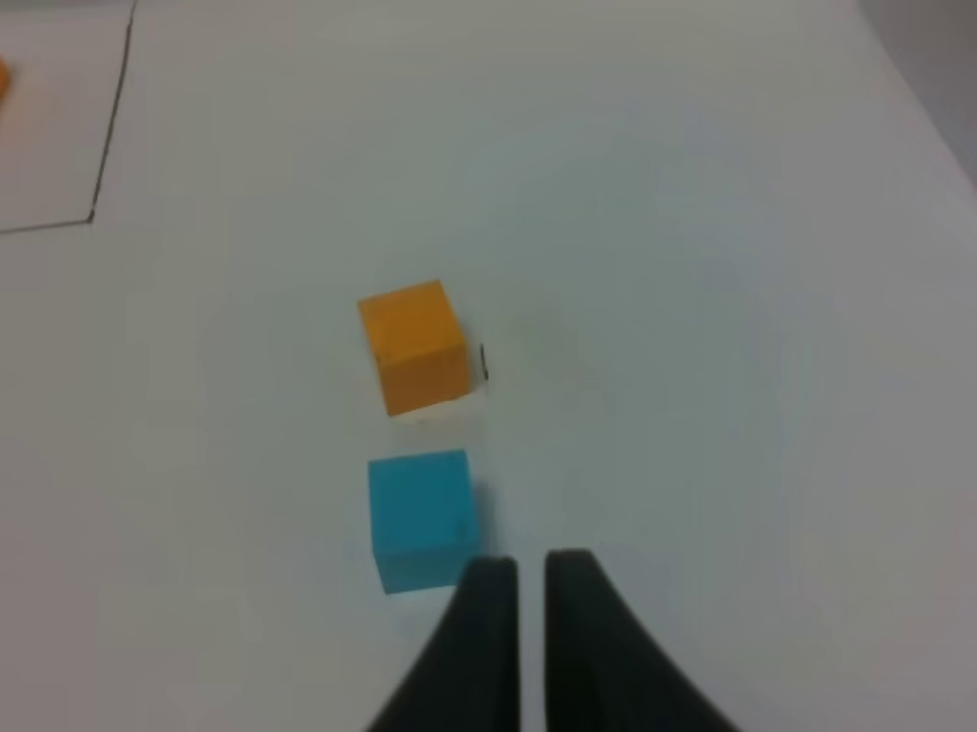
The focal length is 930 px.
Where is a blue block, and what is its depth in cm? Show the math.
Position in the image: (422, 499)
Edge pixels: (414, 457), (432, 587)
Span in pixels = √((432 - 414)² + (587 - 457)²) = 131 px
Real span ≈ 5.2 cm
Distance = focal length × real span / span in pixels = 930 × 5.2 / 131 = 36.9 cm
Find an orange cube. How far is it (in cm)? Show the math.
Position in the image: (415, 334)
Edge pixels: (403, 290), (433, 404)
Span in pixels = √((433 - 403)² + (404 - 290)²) = 118 px
Real span ≈ 5.3 cm
Distance = focal length × real span / span in pixels = 930 × 5.3 / 118 = 41.8 cm
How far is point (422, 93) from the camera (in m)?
0.573
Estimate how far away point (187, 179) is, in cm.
52.7
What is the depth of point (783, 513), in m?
0.390
